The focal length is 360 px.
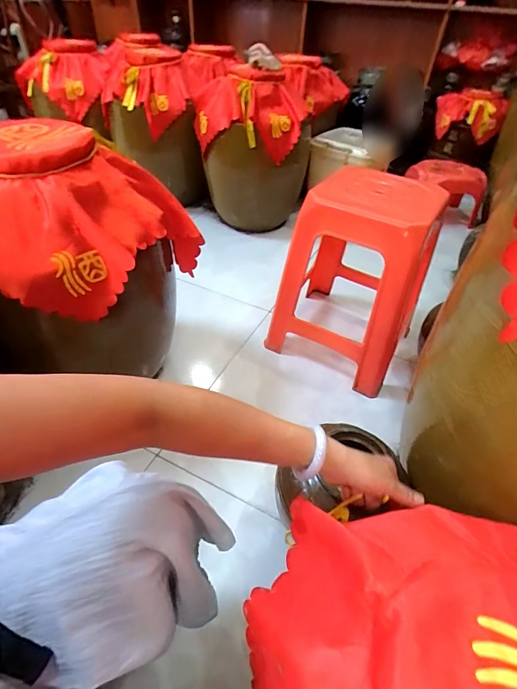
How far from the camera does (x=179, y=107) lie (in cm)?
130.4

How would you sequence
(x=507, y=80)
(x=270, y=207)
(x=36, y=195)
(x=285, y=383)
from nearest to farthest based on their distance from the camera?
(x=36, y=195), (x=285, y=383), (x=270, y=207), (x=507, y=80)

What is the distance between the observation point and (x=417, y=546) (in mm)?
337

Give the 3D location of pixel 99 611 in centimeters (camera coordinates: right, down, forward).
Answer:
(-14.7, 24.6, 33.0)

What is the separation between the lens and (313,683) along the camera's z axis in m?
0.270

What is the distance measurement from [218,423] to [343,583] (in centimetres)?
17.6

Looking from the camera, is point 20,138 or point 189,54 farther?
point 189,54

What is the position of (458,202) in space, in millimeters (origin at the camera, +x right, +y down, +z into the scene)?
(915, -653, 1639)

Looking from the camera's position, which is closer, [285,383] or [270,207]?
[285,383]

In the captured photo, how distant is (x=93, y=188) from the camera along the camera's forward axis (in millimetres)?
596

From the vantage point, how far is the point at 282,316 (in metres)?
0.969

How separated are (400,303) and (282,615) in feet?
2.167

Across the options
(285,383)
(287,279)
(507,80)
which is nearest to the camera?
(287,279)

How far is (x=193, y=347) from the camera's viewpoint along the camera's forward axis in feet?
3.744

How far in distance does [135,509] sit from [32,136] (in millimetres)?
623

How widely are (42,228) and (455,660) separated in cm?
66.7

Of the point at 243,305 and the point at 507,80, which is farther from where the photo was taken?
the point at 507,80

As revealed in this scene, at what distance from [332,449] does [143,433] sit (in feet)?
0.663

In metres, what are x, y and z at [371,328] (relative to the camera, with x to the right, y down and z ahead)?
(0.267, -0.037, 0.841)

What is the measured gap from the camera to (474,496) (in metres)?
0.449

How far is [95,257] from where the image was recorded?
1.895 feet

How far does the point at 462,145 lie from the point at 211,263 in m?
1.326

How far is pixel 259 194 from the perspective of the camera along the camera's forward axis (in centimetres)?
140.0
